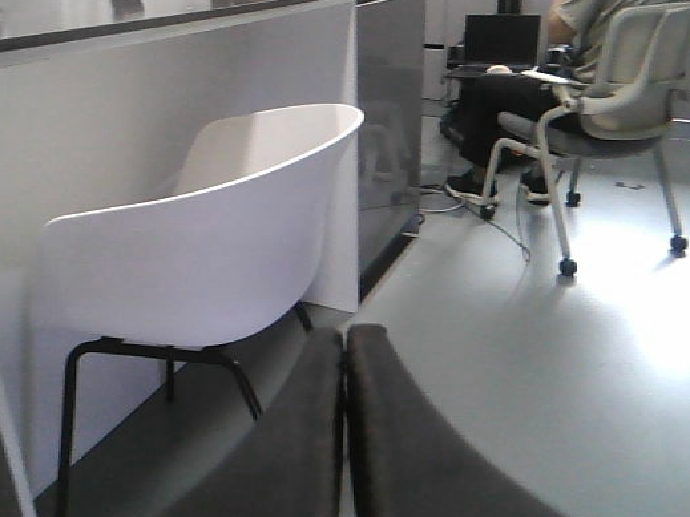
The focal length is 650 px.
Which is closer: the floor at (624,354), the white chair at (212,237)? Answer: white chair
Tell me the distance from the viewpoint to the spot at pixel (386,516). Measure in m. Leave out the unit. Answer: 0.066
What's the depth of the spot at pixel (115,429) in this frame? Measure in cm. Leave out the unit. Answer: 154.7
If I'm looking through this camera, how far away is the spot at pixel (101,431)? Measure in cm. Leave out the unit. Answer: 150.0
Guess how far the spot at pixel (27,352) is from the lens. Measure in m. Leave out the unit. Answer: 1.246
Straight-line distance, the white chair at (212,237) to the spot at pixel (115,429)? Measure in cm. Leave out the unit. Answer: 86.3
